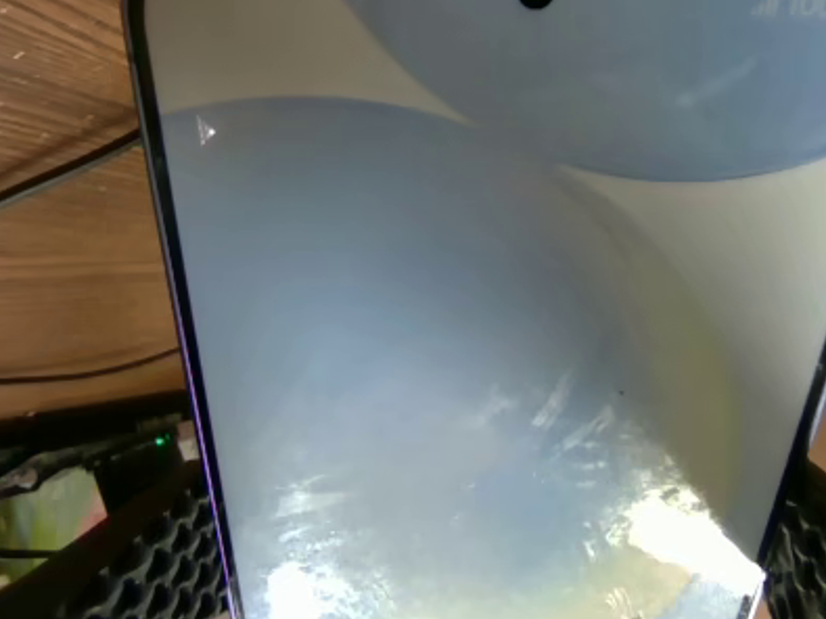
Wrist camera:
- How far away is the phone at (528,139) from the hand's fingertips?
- 54 mm
